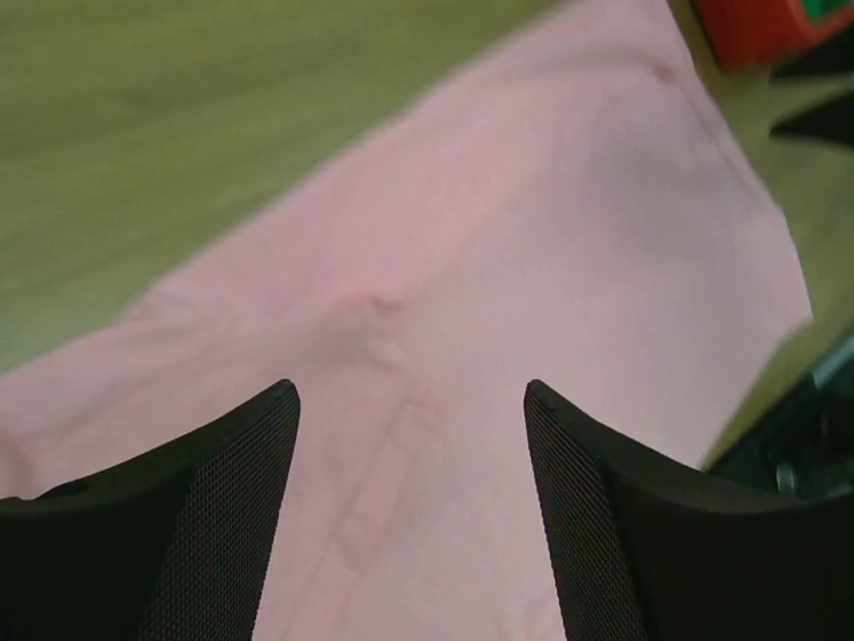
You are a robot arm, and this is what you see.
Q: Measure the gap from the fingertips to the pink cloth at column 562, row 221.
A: ~26.5 cm
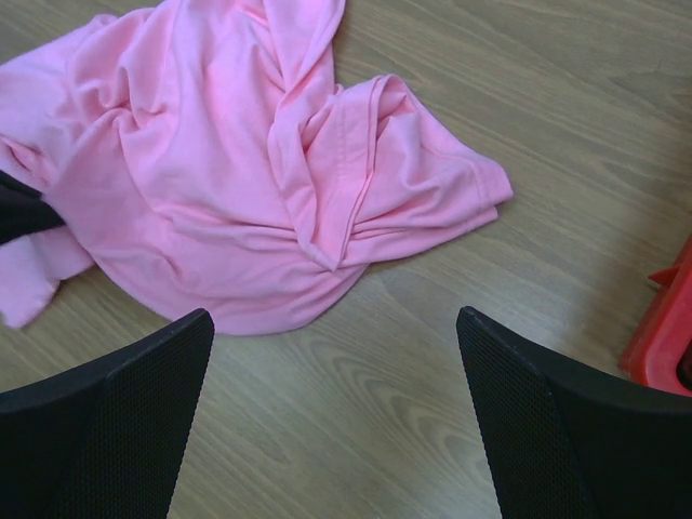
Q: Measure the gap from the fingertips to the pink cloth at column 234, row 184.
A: ~19.6 cm
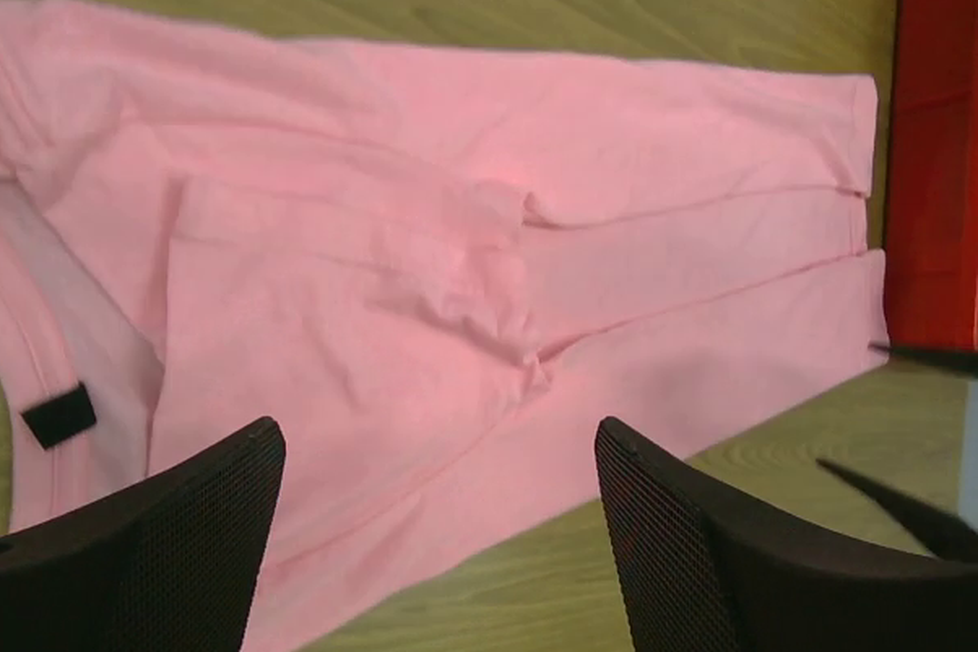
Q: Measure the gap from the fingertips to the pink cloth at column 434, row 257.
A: ~17.0 cm
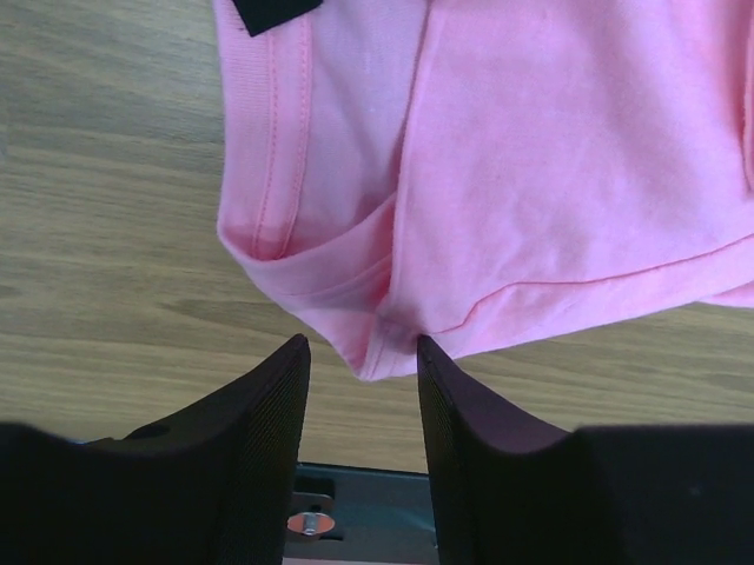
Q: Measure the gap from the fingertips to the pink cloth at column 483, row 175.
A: ~6.5 cm
